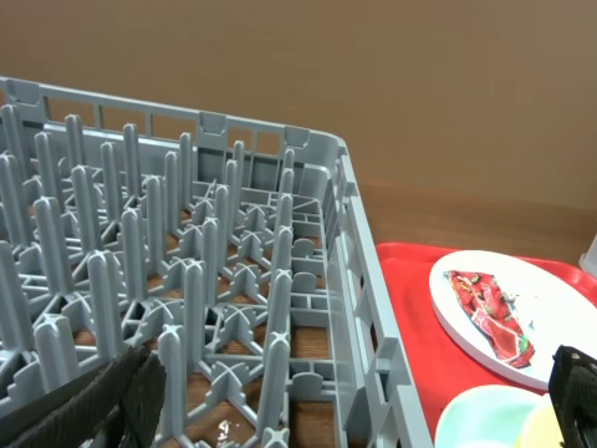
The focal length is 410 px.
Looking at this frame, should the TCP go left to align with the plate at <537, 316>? No
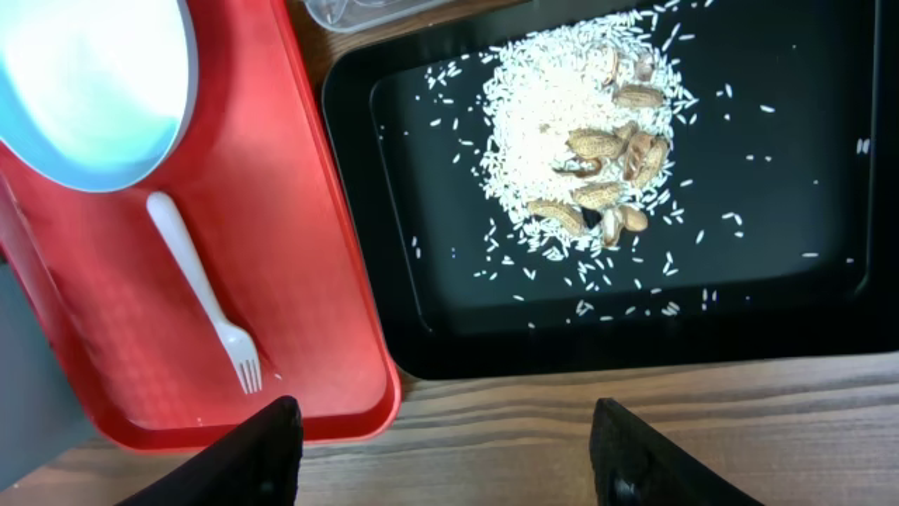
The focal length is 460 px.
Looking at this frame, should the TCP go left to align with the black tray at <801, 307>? No
